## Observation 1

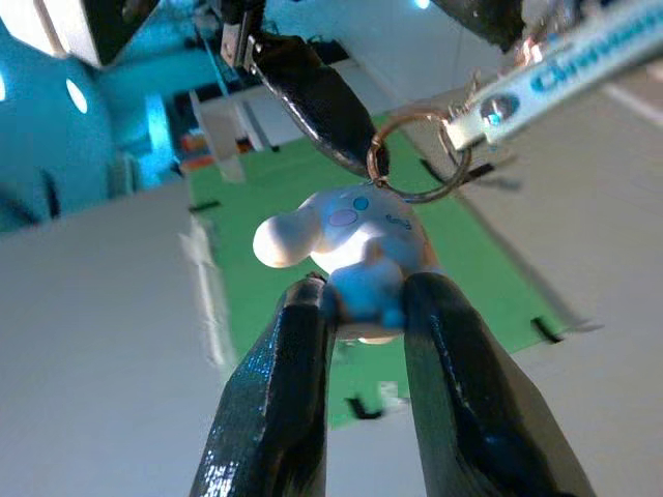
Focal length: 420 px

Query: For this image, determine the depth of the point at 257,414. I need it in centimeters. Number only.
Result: 6.0
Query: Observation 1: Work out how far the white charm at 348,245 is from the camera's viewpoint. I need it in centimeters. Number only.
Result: 11.2
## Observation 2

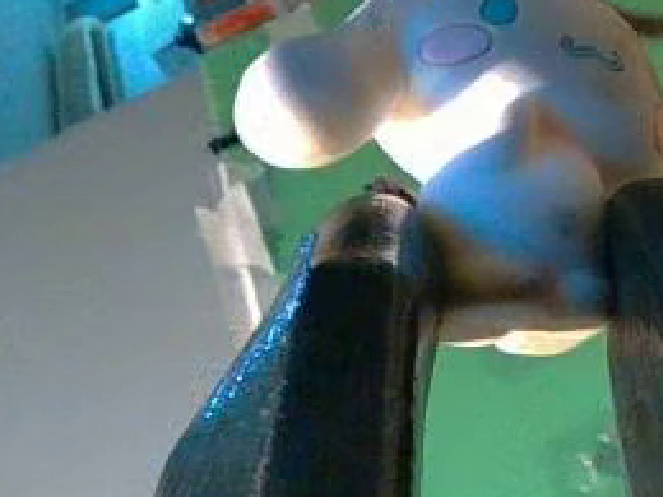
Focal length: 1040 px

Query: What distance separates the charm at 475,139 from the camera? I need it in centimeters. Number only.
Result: 10.7
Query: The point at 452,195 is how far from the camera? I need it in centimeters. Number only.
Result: 9.6
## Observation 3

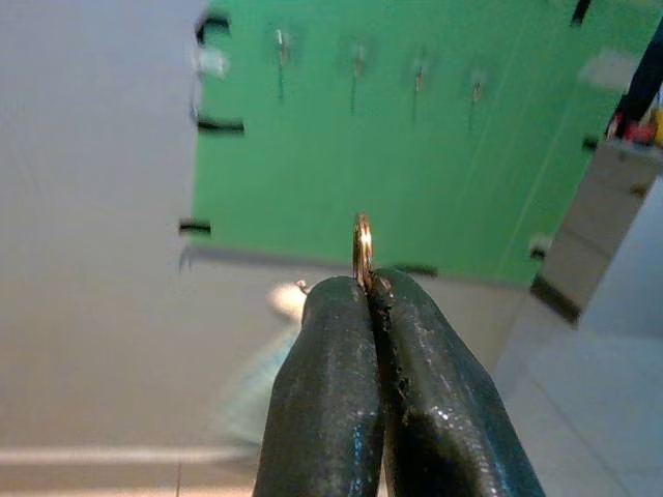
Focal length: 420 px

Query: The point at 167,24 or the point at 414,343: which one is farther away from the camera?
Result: point at 167,24
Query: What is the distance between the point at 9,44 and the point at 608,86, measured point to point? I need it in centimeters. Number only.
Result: 79.9
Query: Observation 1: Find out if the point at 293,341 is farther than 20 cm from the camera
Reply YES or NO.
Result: NO.
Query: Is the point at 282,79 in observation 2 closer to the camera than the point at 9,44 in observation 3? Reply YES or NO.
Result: YES.
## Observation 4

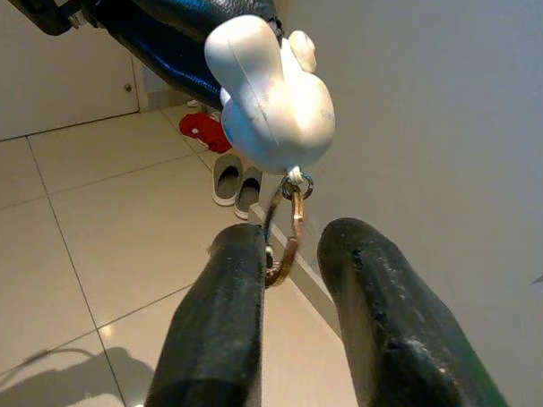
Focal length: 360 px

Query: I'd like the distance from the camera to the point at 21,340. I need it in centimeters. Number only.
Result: 87.3
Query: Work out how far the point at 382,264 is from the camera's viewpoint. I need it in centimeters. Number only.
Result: 7.0
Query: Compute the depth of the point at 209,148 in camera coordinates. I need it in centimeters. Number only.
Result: 135.9
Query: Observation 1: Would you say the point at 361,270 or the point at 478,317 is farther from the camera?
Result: point at 361,270
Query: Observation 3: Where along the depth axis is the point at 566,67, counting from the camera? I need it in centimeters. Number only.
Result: 59.1
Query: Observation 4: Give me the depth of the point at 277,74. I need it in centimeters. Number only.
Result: 9.2
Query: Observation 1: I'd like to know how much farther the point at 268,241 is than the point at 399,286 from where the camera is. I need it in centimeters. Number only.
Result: 2.1
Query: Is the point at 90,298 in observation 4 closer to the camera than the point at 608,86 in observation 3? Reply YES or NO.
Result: NO.
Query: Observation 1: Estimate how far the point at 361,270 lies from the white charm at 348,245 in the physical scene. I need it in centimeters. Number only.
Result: 1.5
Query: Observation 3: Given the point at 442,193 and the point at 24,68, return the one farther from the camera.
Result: point at 442,193
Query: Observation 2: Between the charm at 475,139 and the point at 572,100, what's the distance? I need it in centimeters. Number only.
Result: 1.1
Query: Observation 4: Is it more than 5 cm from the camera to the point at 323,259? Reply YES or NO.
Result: YES.
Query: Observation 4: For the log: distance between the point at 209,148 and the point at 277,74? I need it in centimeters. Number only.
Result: 130.0
